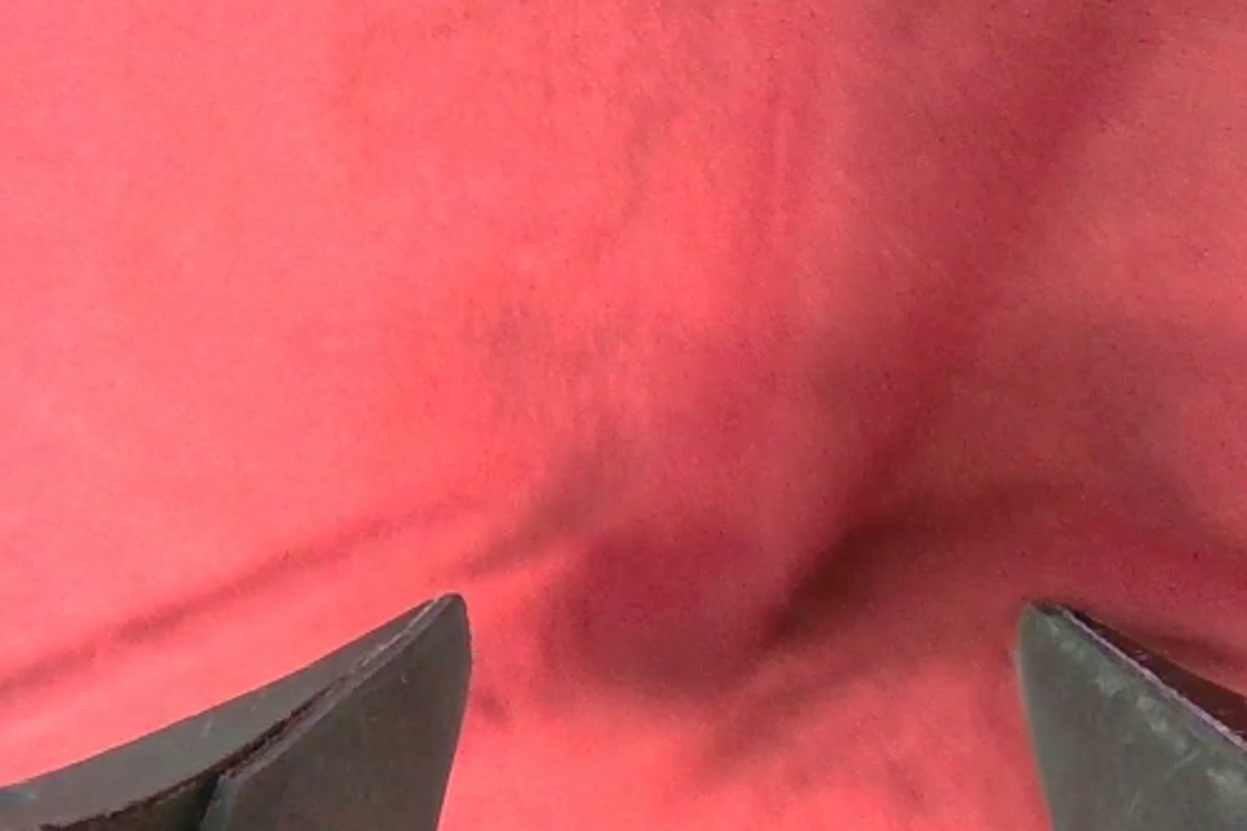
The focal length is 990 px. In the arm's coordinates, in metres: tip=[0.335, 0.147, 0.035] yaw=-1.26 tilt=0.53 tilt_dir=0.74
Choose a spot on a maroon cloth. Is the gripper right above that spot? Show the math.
Maroon cloth: at (756, 287)
Spot straight below the gripper: (775, 556)
Gap right in the picture: about -0.003 m
Gap up in the picture: about 0.046 m
Picture right, in the arm's axes = (cos(yaw), sin(yaw)) = (cos(-1.26), sin(-1.26)) = (0.306, -0.952)
Picture up, in the arm's axes = (-sin(yaw), cos(yaw)) = (0.952, 0.306)
Move = gap right * picture right + gap up * picture up = -0.003 * (0.306, -0.952) + 0.046 * (0.952, 0.306) = (0.043, 0.017) m
New position = tip + move = (0.335, 0.147) + (0.043, 0.017) = (0.378, 0.164) m
Length of the move = sqrt(0.043^2 + 0.017^2) = 0.046 m
Lined up (within 0.02 m)? 0.046 >= 0.02, so no
